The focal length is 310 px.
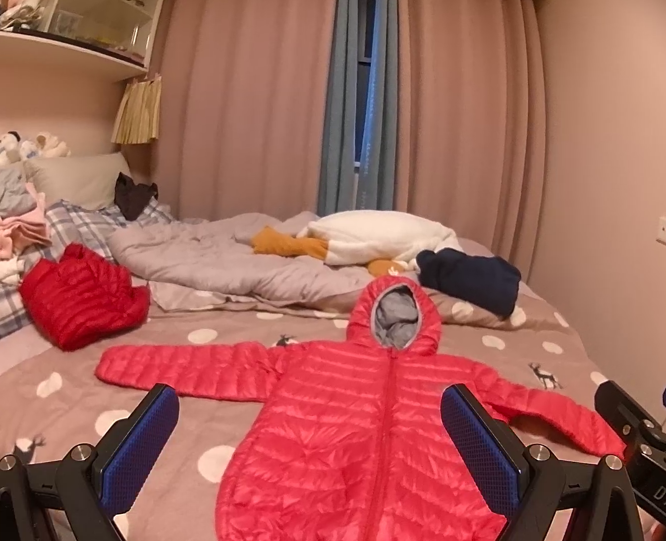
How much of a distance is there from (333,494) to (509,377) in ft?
1.637

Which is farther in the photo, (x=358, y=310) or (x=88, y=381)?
(x=358, y=310)

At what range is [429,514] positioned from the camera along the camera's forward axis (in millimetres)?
246

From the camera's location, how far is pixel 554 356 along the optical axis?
2.194 ft

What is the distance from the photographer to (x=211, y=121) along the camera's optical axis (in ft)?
5.043

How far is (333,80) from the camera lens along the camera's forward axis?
4.699ft

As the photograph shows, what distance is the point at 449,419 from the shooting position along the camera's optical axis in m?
0.102

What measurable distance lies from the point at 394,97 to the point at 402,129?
180 millimetres

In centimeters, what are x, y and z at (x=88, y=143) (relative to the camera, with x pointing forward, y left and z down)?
(124.7, 135.1, -76.5)

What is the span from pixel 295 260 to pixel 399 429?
2.185 ft

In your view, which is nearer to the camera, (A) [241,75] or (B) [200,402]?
(B) [200,402]

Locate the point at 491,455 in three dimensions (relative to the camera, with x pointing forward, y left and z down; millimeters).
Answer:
(70, -47, 52)

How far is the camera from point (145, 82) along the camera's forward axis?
1312 millimetres

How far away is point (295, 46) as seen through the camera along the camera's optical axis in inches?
54.98

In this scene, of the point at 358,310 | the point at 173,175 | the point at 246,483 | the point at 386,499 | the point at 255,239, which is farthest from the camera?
the point at 173,175

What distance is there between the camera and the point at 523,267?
1644mm

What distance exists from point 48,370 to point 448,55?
81.58 inches

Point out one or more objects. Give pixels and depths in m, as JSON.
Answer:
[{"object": "pink hooded jacket", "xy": [364, 435], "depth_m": 0.379}, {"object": "bed", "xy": [61, 405], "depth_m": 0.345}]
